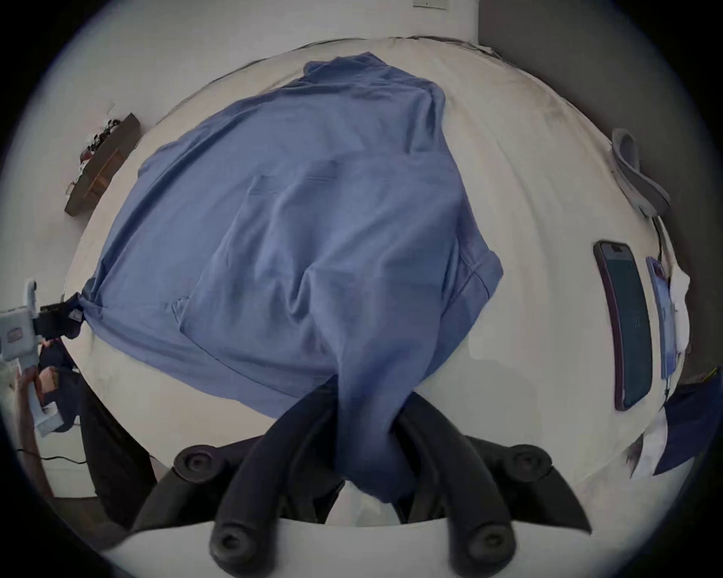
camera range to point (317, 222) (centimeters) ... 13.9
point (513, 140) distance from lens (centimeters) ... 16.5
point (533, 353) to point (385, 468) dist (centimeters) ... 11.1
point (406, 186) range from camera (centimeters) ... 13.8
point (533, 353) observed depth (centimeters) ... 10.4
